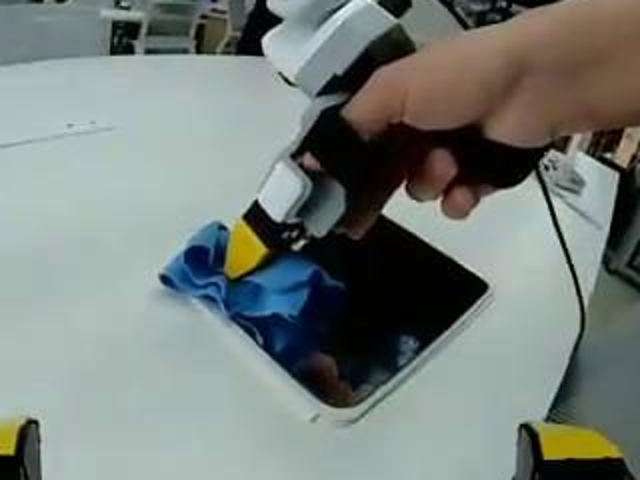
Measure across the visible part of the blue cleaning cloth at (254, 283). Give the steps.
Real size ≈ 11.2 cm
Edge pixels: (190, 240), (327, 333)
Size in pixels = √((327 − 190)² + (333 − 240)²) = 166 px
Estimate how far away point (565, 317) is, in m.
0.366
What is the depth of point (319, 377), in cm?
25.6
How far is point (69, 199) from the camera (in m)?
0.393
